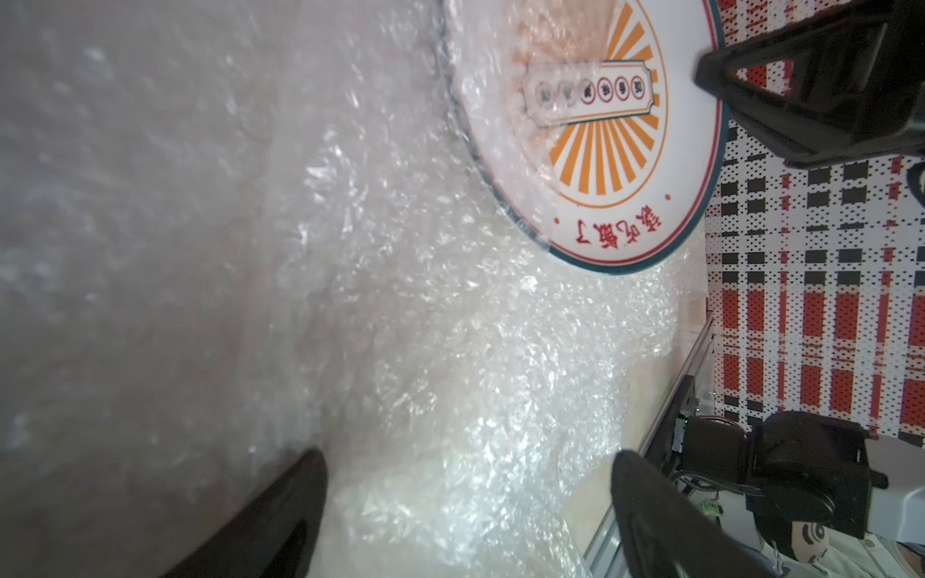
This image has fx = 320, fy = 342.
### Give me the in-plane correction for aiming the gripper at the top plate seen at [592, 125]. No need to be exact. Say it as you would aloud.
Right seven centimetres; up eight centimetres.

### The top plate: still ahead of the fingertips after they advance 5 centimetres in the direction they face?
Yes.

